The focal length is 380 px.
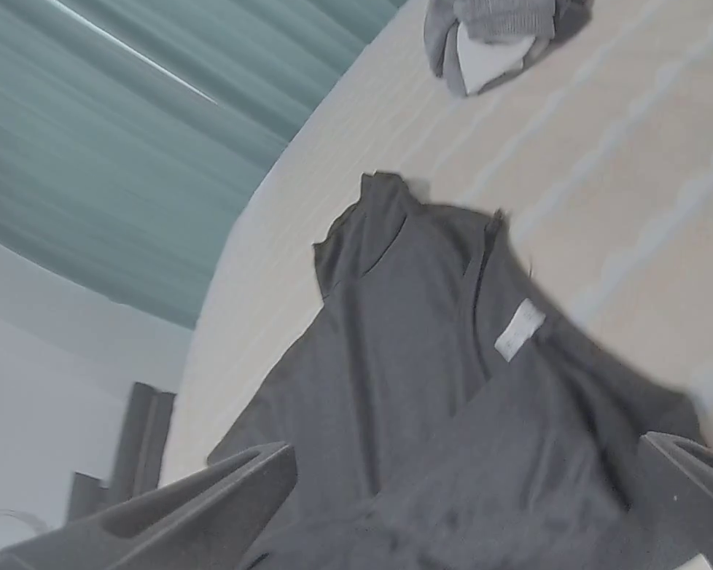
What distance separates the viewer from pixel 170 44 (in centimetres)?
137.0

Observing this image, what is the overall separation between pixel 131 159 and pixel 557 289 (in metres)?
2.105

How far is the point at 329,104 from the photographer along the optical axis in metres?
1.146

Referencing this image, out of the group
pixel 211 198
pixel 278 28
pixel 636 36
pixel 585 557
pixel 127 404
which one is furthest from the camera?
pixel 127 404

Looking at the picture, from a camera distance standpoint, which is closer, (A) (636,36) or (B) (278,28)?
(A) (636,36)

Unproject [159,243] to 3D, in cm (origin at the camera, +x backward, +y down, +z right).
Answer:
(-216.4, -22.4, -115.9)

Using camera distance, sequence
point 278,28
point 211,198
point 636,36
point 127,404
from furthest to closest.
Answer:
1. point 127,404
2. point 211,198
3. point 278,28
4. point 636,36

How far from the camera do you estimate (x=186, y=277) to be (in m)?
2.364

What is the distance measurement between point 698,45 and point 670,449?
0.258m

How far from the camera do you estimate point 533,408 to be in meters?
0.178

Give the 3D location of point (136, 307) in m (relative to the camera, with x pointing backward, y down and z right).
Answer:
(-2.547, 0.171, -1.527)

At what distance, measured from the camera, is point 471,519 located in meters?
0.185

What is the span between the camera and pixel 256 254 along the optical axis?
96.6 cm

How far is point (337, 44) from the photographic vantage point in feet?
4.530

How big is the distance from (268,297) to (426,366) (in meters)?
0.479

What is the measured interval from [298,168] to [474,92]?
0.740 m

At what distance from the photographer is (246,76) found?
148.4cm

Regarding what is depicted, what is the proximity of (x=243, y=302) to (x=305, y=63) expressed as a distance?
110.7 centimetres

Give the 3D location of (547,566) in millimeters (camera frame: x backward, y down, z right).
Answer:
(-138, 134, 79)

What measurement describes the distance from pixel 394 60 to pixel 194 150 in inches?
52.52

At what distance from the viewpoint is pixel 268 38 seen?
1.371 m

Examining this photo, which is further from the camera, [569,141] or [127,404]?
[127,404]

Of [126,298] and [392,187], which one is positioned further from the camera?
[126,298]
